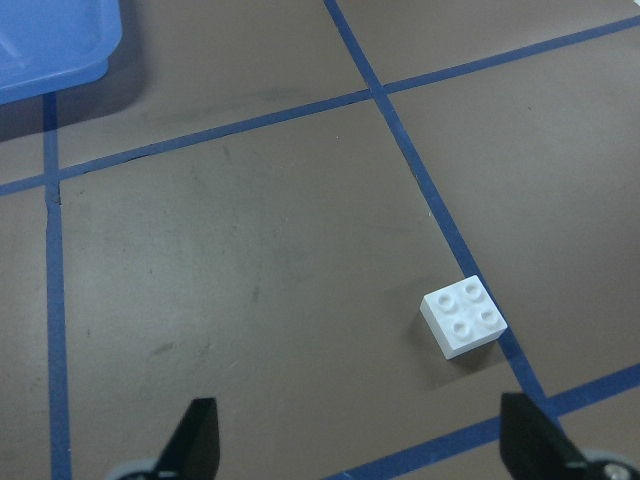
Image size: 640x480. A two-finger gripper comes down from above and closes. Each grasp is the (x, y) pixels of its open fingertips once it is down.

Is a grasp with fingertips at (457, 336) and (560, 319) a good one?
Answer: No

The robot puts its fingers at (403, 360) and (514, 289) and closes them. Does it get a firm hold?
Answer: Yes

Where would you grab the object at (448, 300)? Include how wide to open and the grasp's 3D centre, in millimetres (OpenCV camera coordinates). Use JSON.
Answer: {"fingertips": [[414, 339], [503, 303]], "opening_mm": 55, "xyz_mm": [75, 44, 254]}

